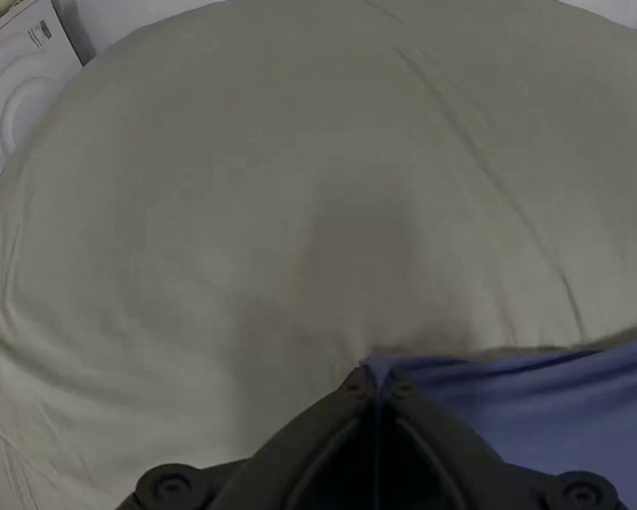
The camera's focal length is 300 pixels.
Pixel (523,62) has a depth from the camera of 19.3 centimetres.
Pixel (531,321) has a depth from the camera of 10.0 centimetres.
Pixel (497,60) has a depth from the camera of 19.7 centimetres.
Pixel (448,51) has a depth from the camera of 21.2 centimetres.
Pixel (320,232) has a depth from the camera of 14.1 centimetres.
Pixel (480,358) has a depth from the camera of 10.3 centimetres.
